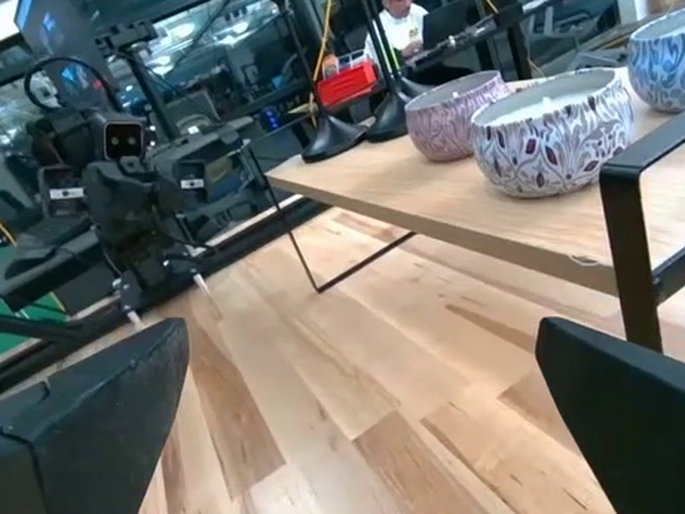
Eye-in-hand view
In camera coordinates, point <263, 253> has a depth of 73.6 centimetres.
The image puts point <598, 204> at a depth of 18.1 centimetres.
Going straight from point <575, 205> to point <64, 403> covers 18.0 centimetres.
How much farther point <207, 158> is than point <575, 205> from the camera: 41.1 centimetres.
From where the picture was taken, point <127, 303> is about 69.8 centimetres away.
The actual distance between point <367, 305> and point <207, 158> is close to 28.4 centimetres.
